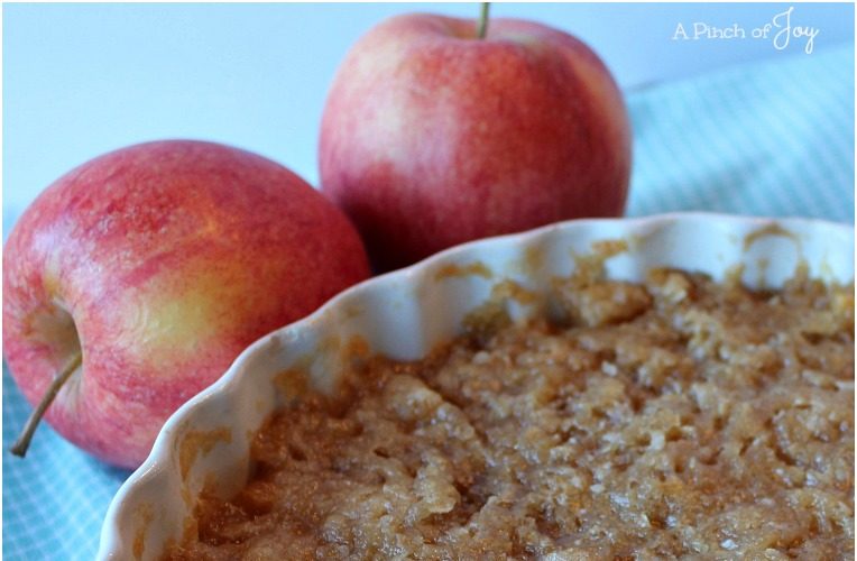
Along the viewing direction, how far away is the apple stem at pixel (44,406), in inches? Estimated at 13.7 in.
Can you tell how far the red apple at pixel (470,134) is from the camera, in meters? Somewhere near 0.384 m.
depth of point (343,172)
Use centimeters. That's 40.1 cm.
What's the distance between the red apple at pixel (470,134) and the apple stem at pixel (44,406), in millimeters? ~116 mm
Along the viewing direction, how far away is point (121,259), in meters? About 0.341 m.
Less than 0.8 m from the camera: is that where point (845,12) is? Yes.
